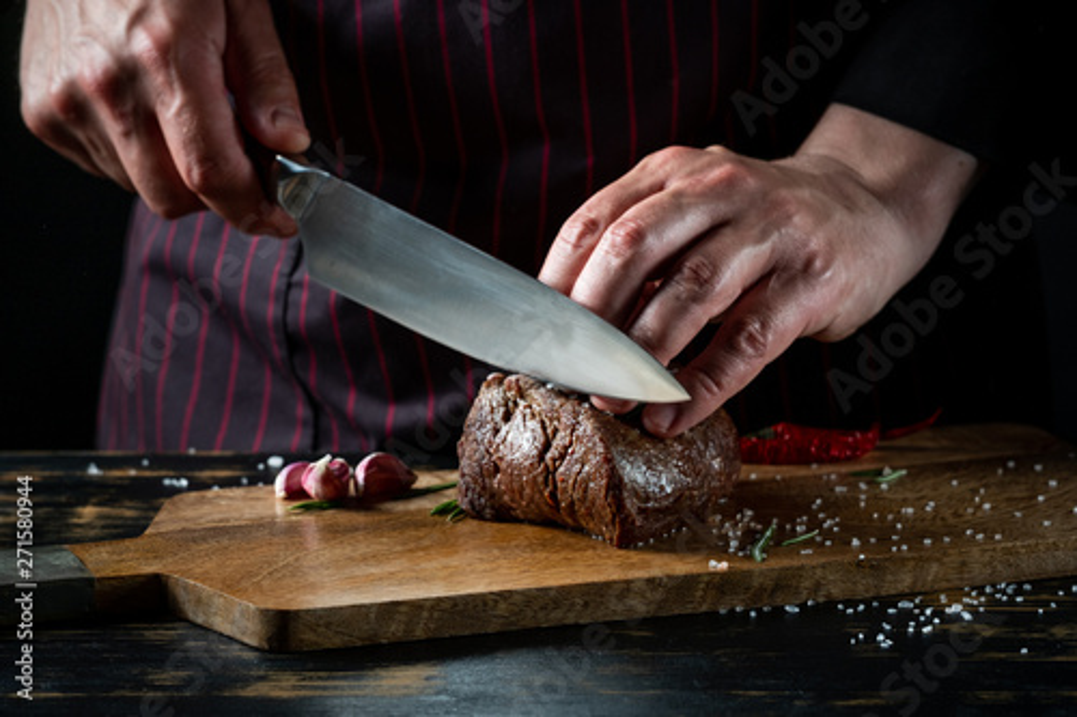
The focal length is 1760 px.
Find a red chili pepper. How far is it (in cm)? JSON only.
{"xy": [817, 442], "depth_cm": 85.3}
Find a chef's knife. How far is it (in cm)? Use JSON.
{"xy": [462, 291], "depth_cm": 72.8}
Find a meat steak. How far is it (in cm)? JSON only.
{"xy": [589, 466], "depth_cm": 72.1}
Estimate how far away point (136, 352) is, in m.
1.016
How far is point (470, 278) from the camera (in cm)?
72.5
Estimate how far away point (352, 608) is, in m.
0.650
